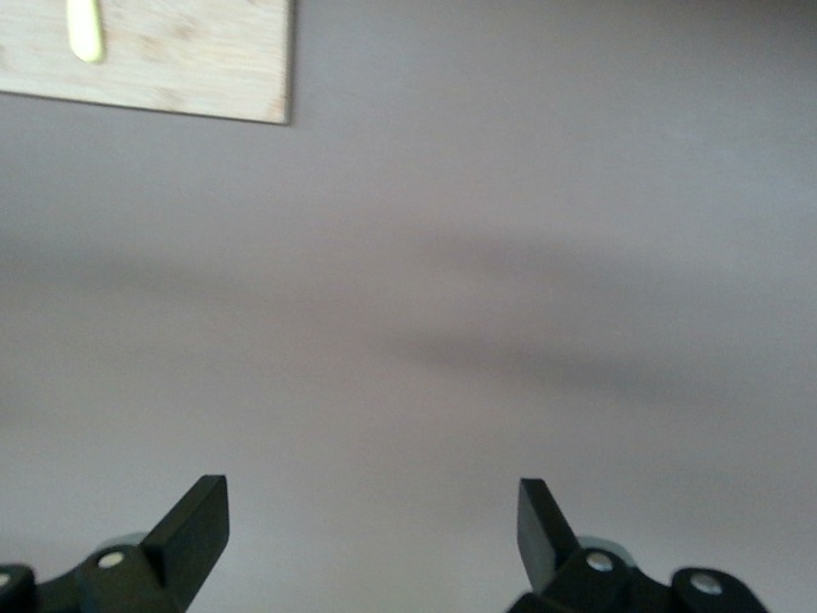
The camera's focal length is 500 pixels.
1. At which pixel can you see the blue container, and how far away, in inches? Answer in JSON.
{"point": null, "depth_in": null}
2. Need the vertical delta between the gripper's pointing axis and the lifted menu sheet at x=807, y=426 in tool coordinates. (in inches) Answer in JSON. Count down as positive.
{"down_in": null}
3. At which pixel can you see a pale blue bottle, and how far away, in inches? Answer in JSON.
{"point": null, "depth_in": null}
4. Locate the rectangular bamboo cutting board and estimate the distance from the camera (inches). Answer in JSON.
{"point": [165, 58], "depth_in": 16.1}
